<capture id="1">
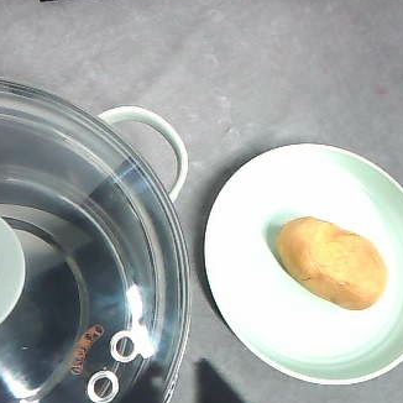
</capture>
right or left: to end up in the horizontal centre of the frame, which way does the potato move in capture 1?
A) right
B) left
B

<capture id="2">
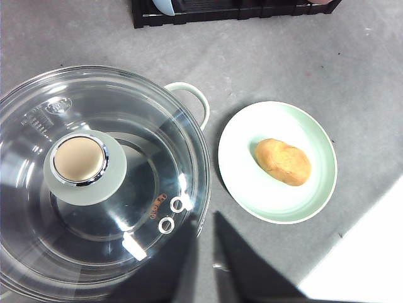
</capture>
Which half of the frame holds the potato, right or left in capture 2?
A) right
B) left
A

